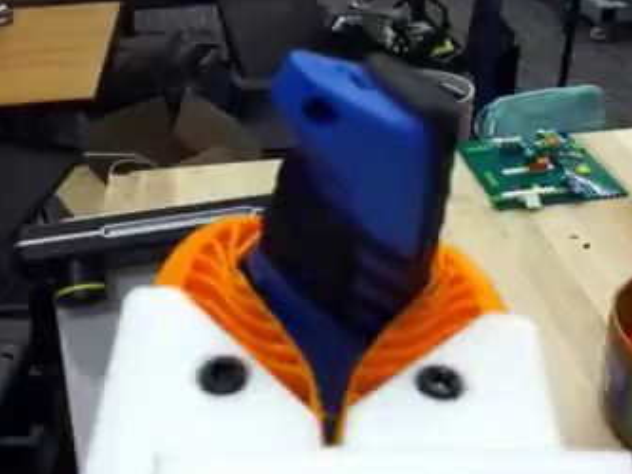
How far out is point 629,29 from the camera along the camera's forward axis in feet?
12.554

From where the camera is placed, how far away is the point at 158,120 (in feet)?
3.753

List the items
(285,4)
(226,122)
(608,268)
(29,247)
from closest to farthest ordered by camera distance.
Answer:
(29,247)
(608,268)
(226,122)
(285,4)

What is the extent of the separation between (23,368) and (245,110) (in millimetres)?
1482

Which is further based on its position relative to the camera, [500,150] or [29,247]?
[500,150]

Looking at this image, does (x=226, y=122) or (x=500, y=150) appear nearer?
(x=500, y=150)

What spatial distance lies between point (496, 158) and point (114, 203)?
48.1cm

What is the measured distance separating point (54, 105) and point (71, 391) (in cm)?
117.0

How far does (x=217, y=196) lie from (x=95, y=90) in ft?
2.110

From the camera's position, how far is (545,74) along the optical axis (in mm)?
3306

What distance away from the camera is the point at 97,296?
0.272 metres

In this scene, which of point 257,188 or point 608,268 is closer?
point 608,268

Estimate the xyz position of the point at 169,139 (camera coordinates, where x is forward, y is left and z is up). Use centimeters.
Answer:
(115.9, 24.6, 16.5)

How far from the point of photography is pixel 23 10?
1781 mm

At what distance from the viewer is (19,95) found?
1.344 meters

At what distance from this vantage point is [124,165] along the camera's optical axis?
1077mm

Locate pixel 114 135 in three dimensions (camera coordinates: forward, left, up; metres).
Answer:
(1.125, 0.329, 0.166)

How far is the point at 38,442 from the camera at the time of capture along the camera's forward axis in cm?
33.2

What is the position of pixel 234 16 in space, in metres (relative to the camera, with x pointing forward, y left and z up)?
(1.545, 0.185, 0.502)

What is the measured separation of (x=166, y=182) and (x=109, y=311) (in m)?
0.611

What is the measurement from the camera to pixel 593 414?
1.865 ft

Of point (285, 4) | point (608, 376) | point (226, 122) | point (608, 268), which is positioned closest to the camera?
point (608, 376)

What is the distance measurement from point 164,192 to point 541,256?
44.9 centimetres
